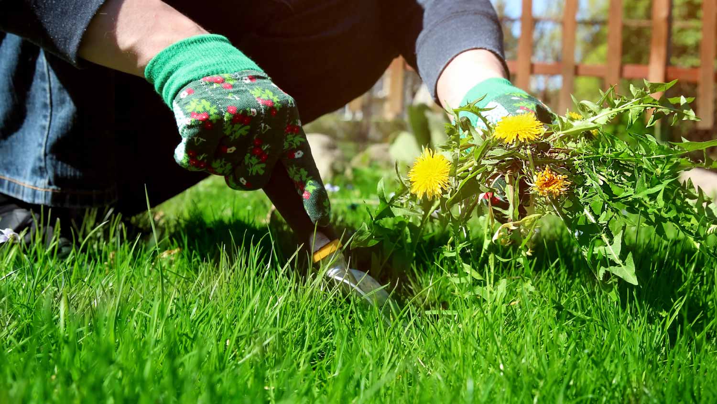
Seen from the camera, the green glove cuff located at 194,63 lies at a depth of 31.6 inches.
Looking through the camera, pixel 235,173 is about 32.8 inches away.
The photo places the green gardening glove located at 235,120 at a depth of 30.8 inches.
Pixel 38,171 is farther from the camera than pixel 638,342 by 8.7 inches.
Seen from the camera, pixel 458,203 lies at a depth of 33.2 inches.
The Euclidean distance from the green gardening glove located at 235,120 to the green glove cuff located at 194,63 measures 2.6 inches.
